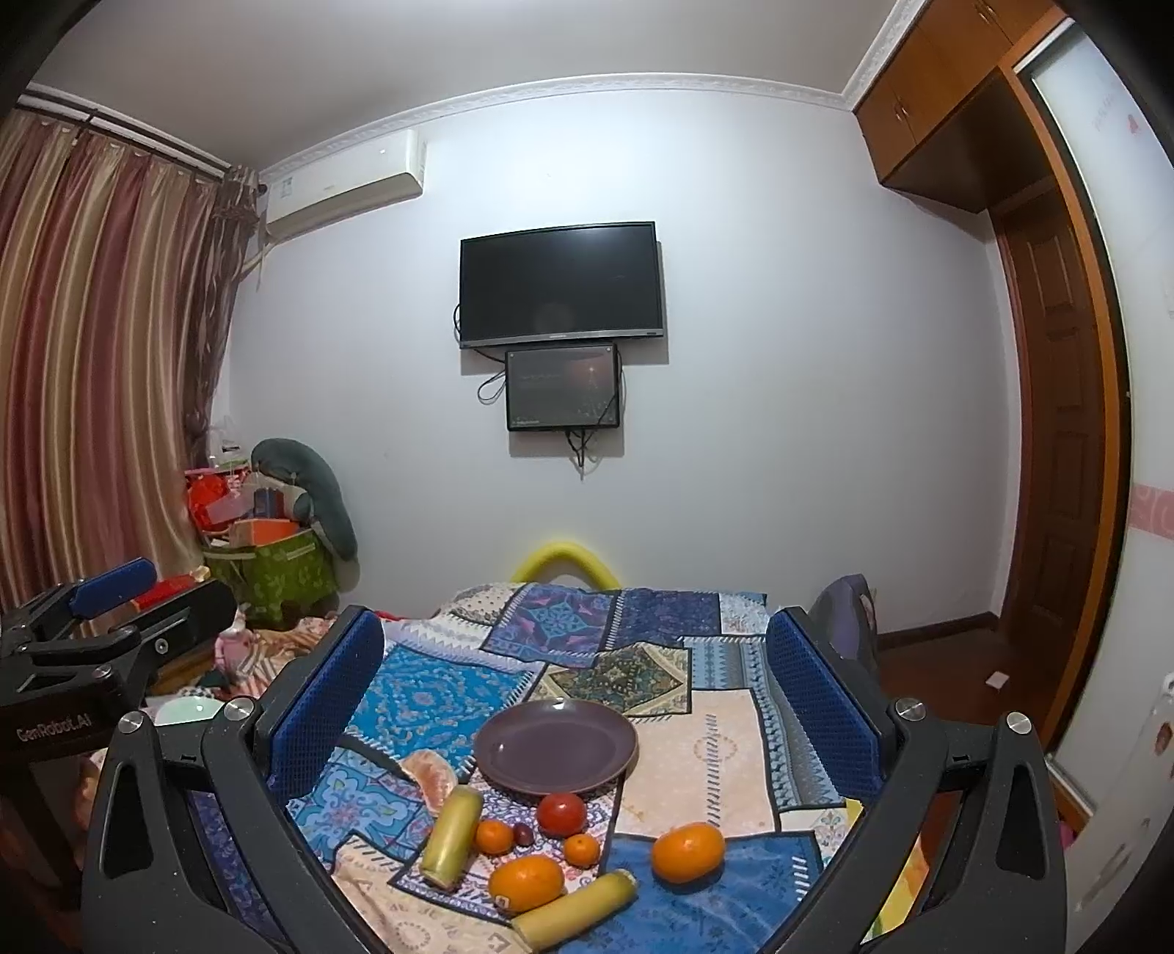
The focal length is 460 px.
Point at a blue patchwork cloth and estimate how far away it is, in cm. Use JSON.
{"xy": [552, 624], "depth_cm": 83.0}
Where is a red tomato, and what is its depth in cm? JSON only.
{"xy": [560, 813], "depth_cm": 34.6}
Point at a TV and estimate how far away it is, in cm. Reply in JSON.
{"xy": [569, 282], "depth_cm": 148.1}
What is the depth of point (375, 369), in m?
1.678
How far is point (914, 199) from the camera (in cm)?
128.0
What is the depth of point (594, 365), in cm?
149.9
